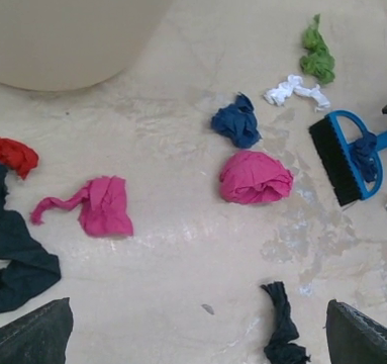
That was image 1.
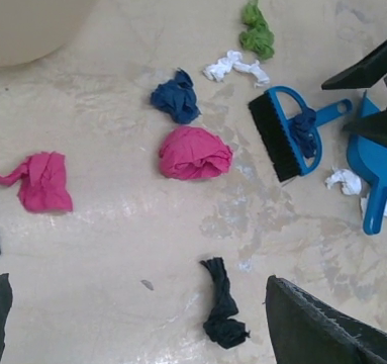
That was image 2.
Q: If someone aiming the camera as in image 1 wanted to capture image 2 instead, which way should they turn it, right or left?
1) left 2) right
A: 2)
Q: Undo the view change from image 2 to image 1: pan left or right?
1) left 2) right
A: 2)
